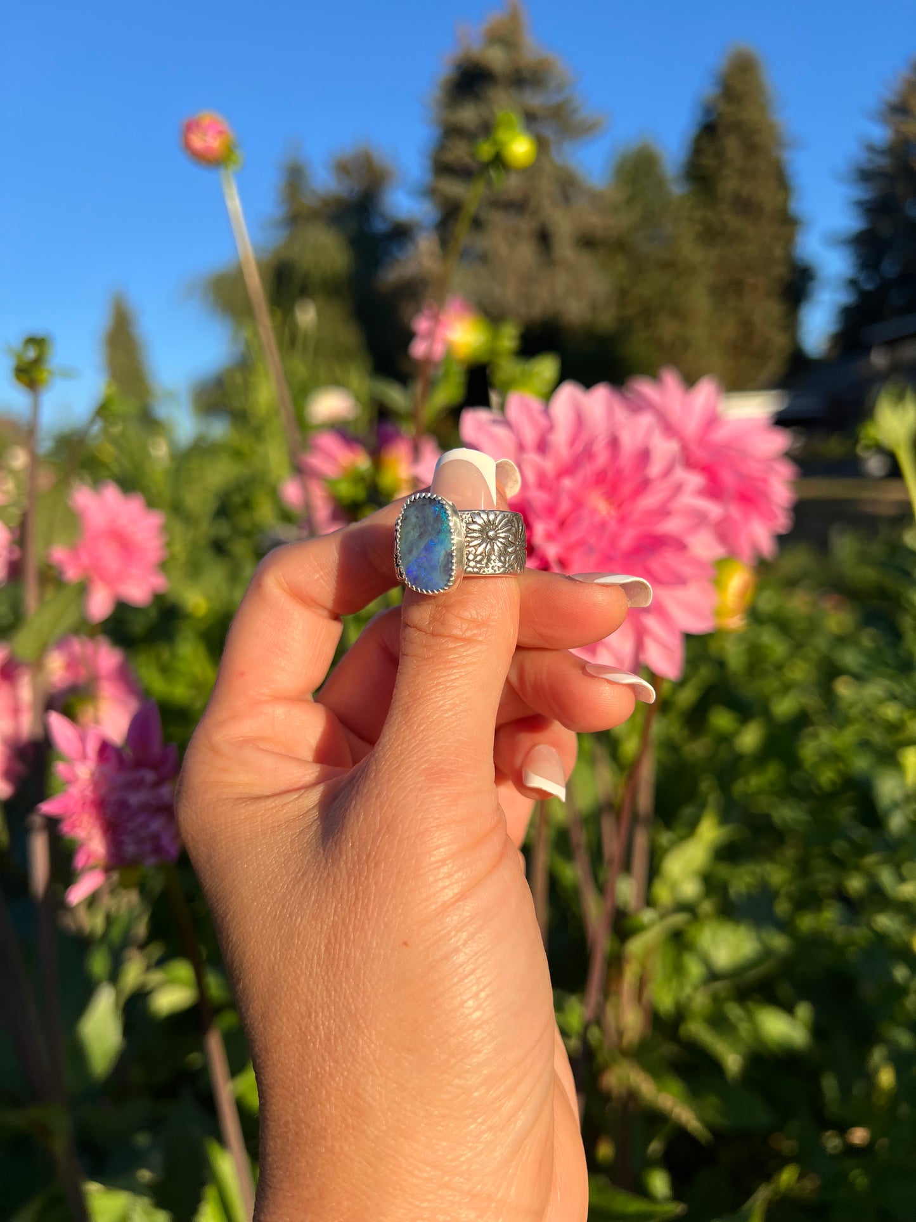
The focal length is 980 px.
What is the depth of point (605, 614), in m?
0.18
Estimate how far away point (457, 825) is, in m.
0.16
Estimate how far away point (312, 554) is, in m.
0.20
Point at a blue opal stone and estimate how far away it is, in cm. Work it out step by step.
Position in the image: (426, 545)
Endpoints: (421, 498), (432, 593)
Apparent span = sqrt((432 - 421)^2 + (593 - 498)^2) = 96 px
Actual span ≈ 1.6 cm
Distance from the camera = focal length * actual span / apparent span = 980 * 1.6 / 96 = 16.3 cm
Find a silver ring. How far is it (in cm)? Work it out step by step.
Position in the image: (454, 544)
Endpoints: (395, 544), (527, 543)
Apparent span = sqrt((527 - 395)^2 + (544 - 543)^2) = 132 px
Actual span ≈ 2.2 cm
Distance from the camera = focal length * actual span / apparent span = 980 * 2.2 / 132 = 16.3 cm
